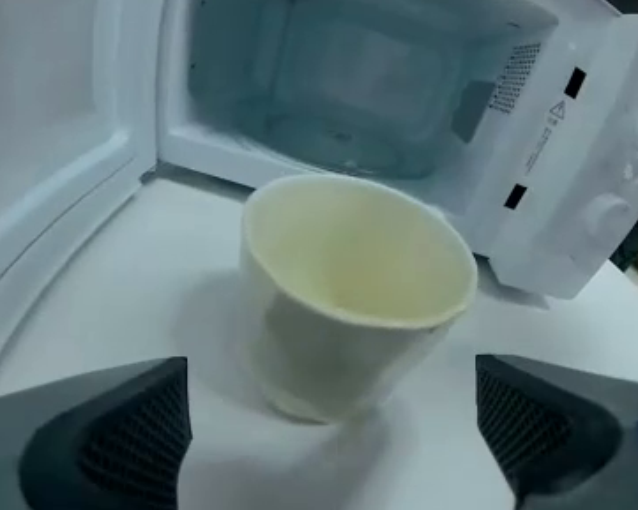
From where this photo was taken, how far away is the spot at 557,73? [inches] Tell me briefly.
=> Close to 4.3 inches.
Between the spot at 554,43 and the spot at 483,267, which is nearer the lens? Tell me briefly.
=> The spot at 554,43 is nearer the lens.
Find the distance between the spot at 483,267 and the spot at 559,45. [inches] Tell me briefly.
=> It's about 7.4 inches.
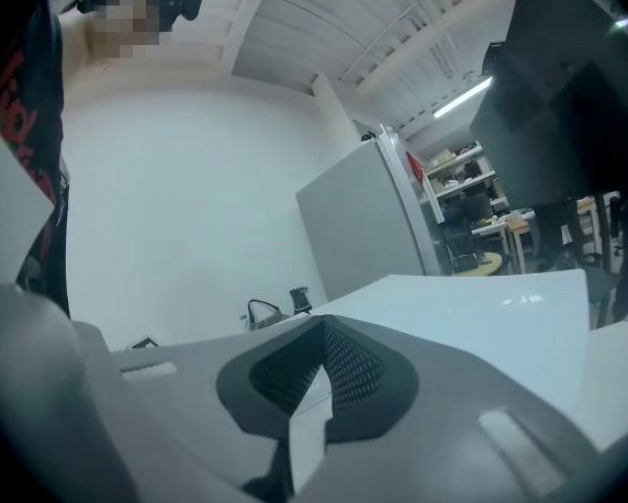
From where this photo was taken, how far away is the spot at 323,253? [inches] Tell me briefly.
=> Close to 33.2 inches.
Between the spot at 266,144 and the spot at 177,186, which is nearer the lens? Tell me briefly.
=> The spot at 177,186 is nearer the lens.
Find the distance between the spot at 255,102 and the spot at 332,135. [inches] Tell me briefly.
=> It's about 29.2 inches.
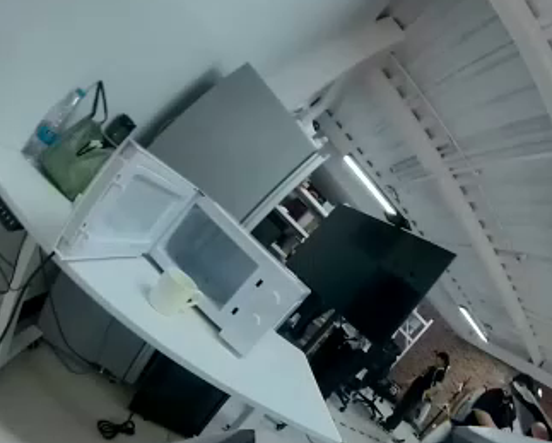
From where this photo was taken, how far away is the spot at 192,122? [inches] Tell me briefly.
=> Close to 45.6 inches.
Between the spot at 373,341 and the spot at 250,312, which is nearer the lens? Tell me briefly.
=> The spot at 250,312 is nearer the lens.
Find the distance between the spot at 245,307 and the spot at 231,84. [inches] Tell me briefly.
=> It's about 36.9 inches.
